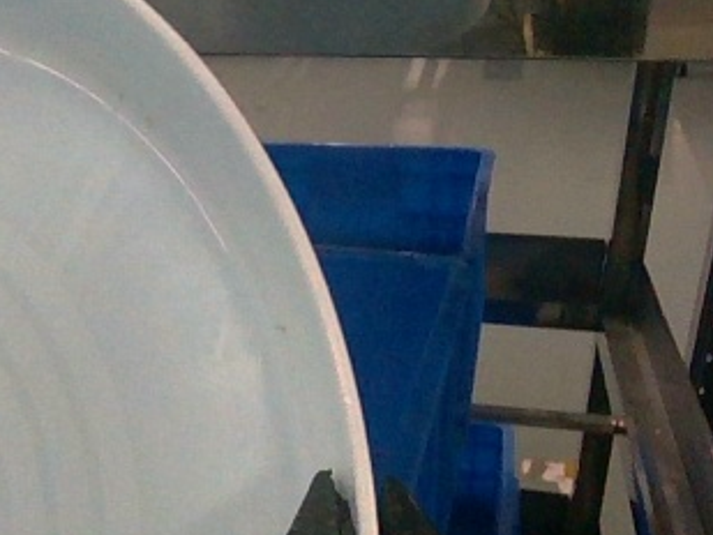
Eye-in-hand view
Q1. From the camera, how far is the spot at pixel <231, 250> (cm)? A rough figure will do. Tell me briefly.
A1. 11 cm from the camera.

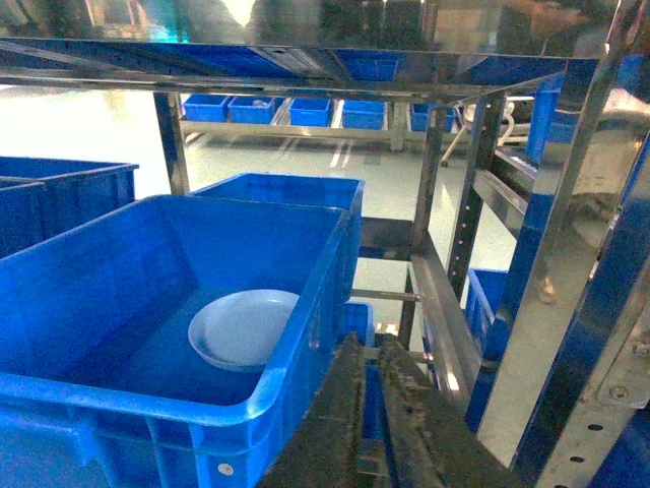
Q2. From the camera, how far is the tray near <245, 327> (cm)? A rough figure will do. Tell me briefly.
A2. 61 cm from the camera.

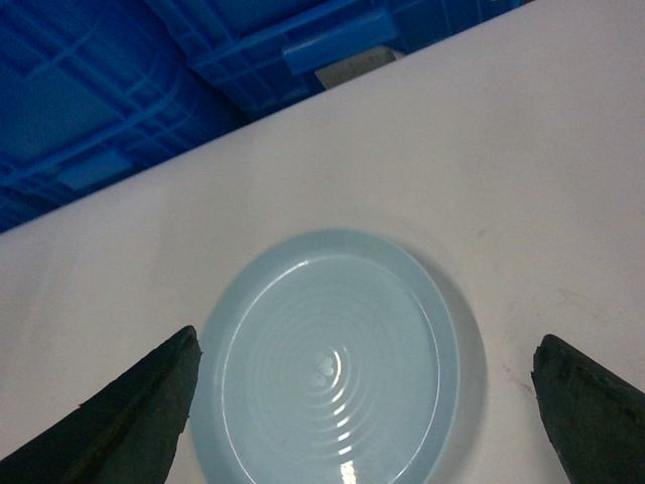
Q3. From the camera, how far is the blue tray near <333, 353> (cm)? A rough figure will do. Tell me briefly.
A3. 26 cm from the camera.

